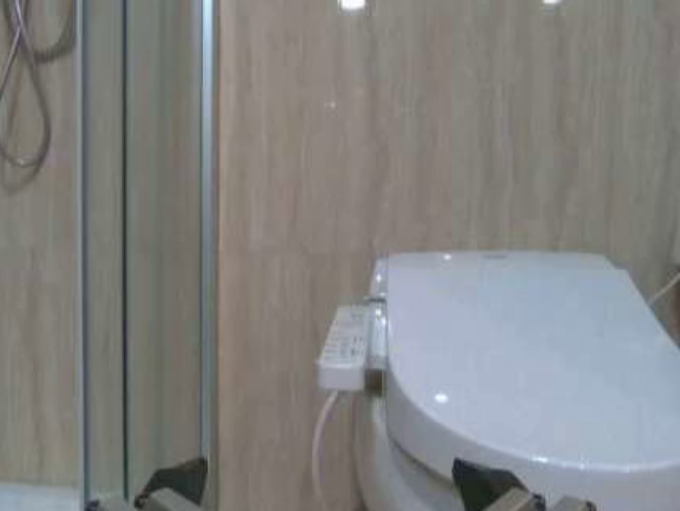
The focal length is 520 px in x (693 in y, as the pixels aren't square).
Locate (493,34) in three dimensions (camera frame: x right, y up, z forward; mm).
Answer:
(331, 357, 1164)

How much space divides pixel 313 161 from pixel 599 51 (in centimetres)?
63.5

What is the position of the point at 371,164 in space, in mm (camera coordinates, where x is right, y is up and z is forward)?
(69, 152, 1176)

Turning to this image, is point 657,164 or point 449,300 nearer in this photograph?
point 449,300

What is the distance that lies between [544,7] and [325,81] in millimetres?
482

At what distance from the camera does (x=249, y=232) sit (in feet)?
3.896

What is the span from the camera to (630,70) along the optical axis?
1147mm

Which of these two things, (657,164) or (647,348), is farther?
(657,164)

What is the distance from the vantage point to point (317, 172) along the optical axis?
118.2 centimetres

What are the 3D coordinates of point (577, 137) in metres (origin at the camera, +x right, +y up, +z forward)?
(0.509, 0.188, 1.153)

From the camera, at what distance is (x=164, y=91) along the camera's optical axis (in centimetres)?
120.1

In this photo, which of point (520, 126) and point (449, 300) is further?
point (520, 126)

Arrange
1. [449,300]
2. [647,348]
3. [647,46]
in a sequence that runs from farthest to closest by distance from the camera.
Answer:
[647,46] > [449,300] > [647,348]

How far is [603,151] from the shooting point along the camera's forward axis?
115.1 cm

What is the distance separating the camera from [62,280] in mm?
1203

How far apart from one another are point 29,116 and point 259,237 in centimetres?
60.9

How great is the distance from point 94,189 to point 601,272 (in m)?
0.801

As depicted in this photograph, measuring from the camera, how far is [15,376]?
1.203 m

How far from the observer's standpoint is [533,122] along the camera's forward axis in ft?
3.802

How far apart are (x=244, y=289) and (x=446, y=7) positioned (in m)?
0.650

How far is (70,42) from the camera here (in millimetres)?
1202

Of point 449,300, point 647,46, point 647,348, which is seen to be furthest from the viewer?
point 647,46

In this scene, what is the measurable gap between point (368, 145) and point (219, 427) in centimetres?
60.5
